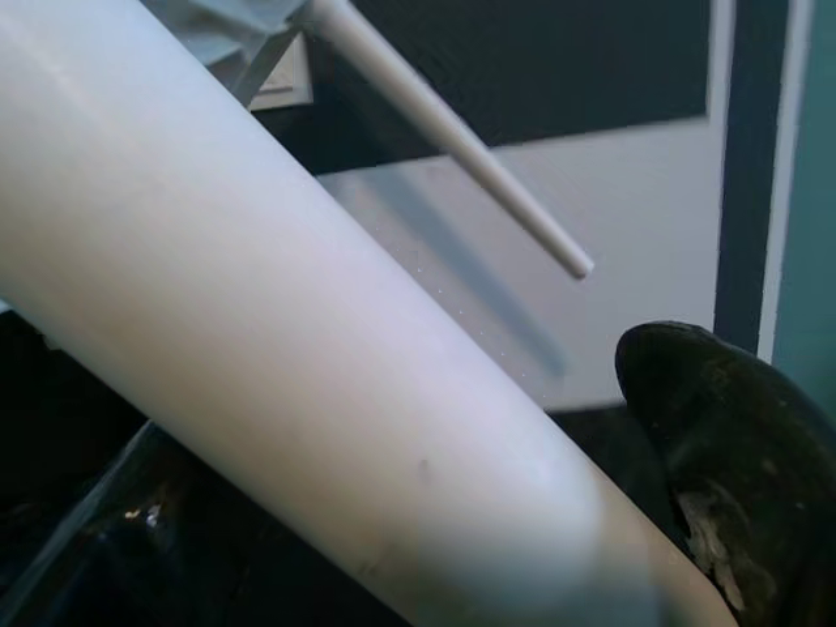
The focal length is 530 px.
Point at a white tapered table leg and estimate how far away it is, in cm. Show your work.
Pixel: (263, 340)
Endpoints: (212, 465), (406, 274)
Apparent size = sqrt((406 - 212)**2 + (465 - 274)**2) = 272 px
Actual size ~ 3.1 cm
Depth = focal length * actual size / apparent size = 530 * 3.1 / 272 = 6.0 cm
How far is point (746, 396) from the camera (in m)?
0.063
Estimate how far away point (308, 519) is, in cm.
6.1
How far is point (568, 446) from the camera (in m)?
0.071
